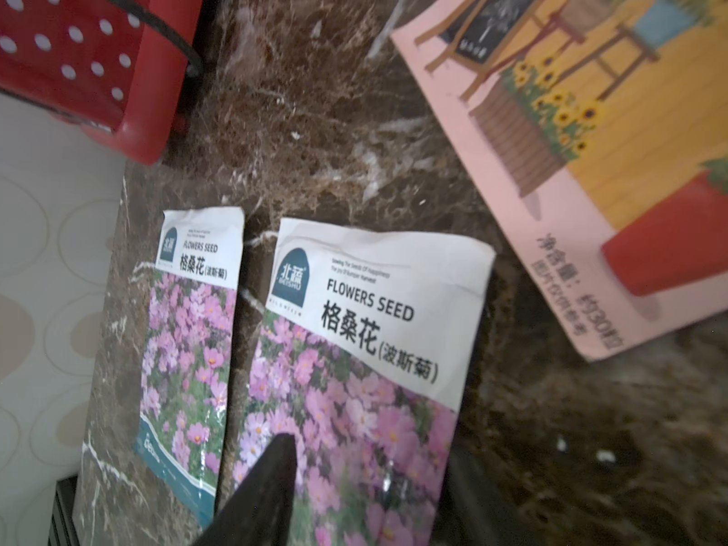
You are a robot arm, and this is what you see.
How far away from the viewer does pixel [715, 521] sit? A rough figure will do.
~6 centimeters
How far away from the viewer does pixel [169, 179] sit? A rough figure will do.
~26 centimeters
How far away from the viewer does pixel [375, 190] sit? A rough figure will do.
~12 centimeters
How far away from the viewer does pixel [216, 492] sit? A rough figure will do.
~17 centimeters
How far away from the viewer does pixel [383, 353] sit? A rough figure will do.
~10 centimeters
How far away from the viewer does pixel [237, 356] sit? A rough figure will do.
~17 centimeters
